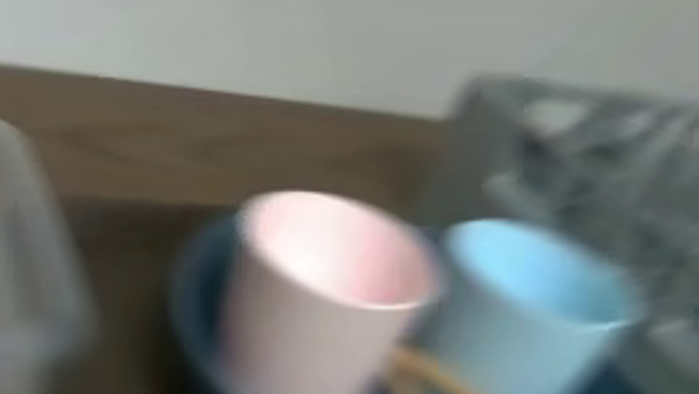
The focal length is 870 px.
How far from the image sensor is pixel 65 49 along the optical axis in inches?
23.22

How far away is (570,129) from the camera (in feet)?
2.096

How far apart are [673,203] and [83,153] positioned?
1.418ft

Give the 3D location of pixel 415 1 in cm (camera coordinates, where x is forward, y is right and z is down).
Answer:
(70.3, 4.8, -15.3)

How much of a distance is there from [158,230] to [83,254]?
0.053 m

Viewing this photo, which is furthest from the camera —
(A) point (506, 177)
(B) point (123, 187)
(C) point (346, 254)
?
(A) point (506, 177)

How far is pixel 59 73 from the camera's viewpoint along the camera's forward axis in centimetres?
59.3

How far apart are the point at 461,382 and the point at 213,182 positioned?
0.232 metres

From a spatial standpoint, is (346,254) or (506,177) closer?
(346,254)

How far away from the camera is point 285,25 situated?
26.01 inches

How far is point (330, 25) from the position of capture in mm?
679

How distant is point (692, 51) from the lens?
87.0 cm

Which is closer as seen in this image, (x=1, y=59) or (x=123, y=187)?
(x=123, y=187)

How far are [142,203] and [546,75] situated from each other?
0.445m

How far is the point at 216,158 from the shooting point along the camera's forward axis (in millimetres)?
567

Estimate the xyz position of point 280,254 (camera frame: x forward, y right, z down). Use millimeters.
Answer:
(346, -29, 23)

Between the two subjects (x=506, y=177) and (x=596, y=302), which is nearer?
(x=596, y=302)

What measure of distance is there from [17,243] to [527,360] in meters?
0.200

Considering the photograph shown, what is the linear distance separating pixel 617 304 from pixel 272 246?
0.472 feet

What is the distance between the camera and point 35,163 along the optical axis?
47.8 cm

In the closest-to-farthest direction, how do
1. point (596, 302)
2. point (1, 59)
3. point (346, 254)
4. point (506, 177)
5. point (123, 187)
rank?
1. point (346, 254)
2. point (596, 302)
3. point (123, 187)
4. point (506, 177)
5. point (1, 59)

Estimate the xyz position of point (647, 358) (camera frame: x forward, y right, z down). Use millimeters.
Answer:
(447, 140, 78)

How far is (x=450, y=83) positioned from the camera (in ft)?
2.502
